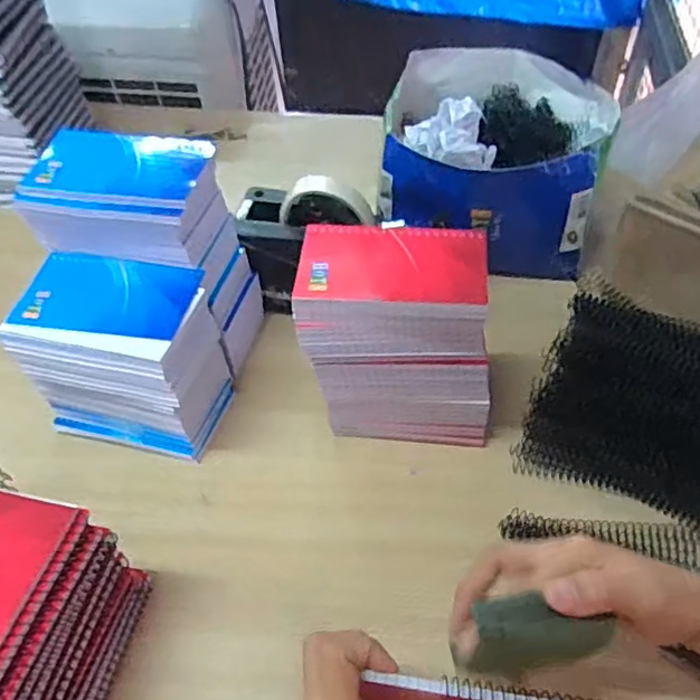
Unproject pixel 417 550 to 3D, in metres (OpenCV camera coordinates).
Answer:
(0.055, 0.164, 0.486)

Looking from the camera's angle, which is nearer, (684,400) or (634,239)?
(684,400)

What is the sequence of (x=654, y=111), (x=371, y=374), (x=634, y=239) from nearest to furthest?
(x=371, y=374), (x=634, y=239), (x=654, y=111)

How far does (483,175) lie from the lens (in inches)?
24.66

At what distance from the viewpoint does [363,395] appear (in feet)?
1.709

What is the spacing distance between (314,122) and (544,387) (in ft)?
1.874

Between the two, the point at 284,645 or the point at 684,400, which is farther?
the point at 684,400

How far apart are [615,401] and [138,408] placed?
40.5 centimetres

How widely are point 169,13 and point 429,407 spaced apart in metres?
0.735

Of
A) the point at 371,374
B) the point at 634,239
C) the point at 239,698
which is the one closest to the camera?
the point at 239,698

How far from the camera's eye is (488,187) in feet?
2.072

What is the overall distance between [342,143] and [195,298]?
515mm

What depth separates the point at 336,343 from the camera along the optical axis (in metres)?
0.476

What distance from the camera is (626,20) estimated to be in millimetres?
2009

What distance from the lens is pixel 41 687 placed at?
350 mm

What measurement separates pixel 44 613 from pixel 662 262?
1.944ft

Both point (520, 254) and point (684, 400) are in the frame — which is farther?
point (520, 254)

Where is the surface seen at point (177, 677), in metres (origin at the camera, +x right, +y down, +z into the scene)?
(-0.121, 0.231, 0.417)

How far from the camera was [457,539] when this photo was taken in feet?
1.615

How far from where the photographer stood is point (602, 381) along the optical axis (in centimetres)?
54.1

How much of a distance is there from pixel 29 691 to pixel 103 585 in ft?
0.265

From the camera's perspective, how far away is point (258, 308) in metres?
0.657

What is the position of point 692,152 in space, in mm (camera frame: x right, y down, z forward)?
(476, -263, 901)
